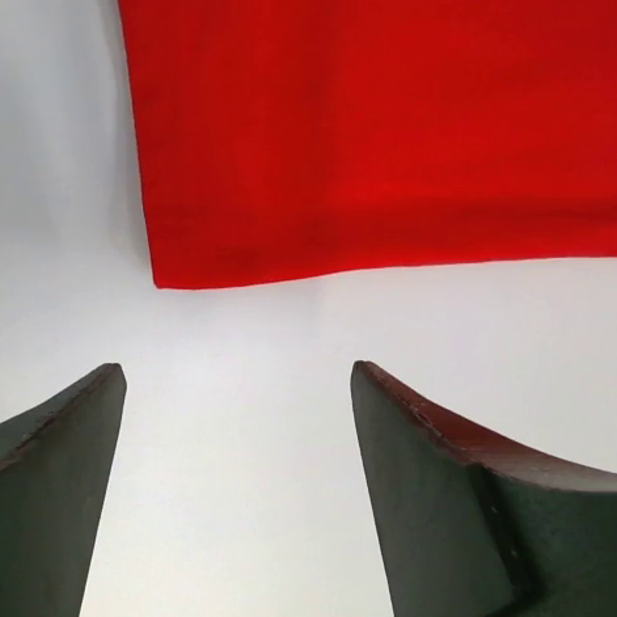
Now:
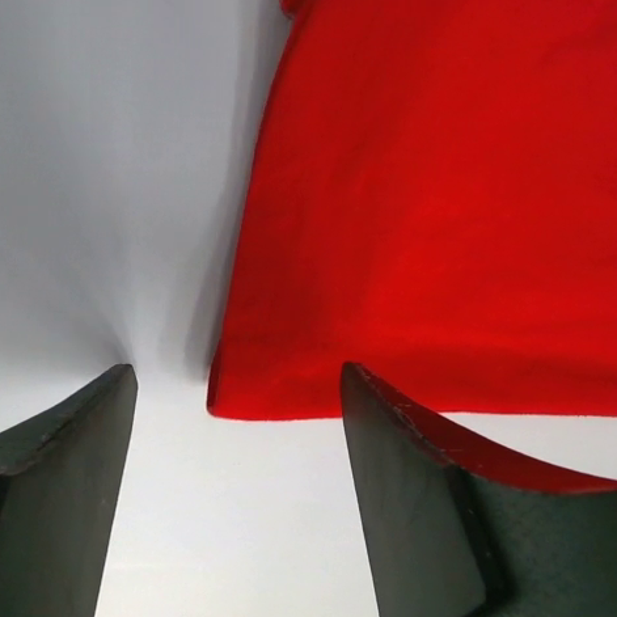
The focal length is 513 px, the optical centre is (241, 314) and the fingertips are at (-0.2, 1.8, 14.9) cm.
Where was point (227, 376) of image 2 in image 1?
[164, 255]
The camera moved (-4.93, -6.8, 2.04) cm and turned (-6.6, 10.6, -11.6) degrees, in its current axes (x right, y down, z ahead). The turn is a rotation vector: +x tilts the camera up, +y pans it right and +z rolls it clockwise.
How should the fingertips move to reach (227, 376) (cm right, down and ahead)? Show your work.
Same point in image 1: (164, 255)
Lens distortion: small
With the camera's turn undone = (164, 255) rotated by (6.6, -10.6, 11.6) degrees = (82, 165)
Shift in y = 165 - 376 = -211 px
Pixels from centre = 165 - 314 = -149 px
Depth = (focal length * move down - pixels from centre * move ahead) / shift = (513 * (-6.8) - (-149) * 2.04) / (-211) = (-3488.4 - (-303.96)) / (-211) = -3184.44 / (-211) = 15.1 cm
Right of the camera = (x - centre x) * depth / focal length = (227 - 241) * 15.1 / 513 = -0.4 cm
Down from the camera = (y - centre y) * depth / focal length = (376 - 314) * 15.1 / 513 = 1.8 cm
Offset = (right, down, depth) - fingertips = (-0.4, 1.8, 15.1) - (-0.2, 1.8, 14.9) = (-0.2, 0.0, 0.2) cm
Would closing now pinch that exact spot? yes
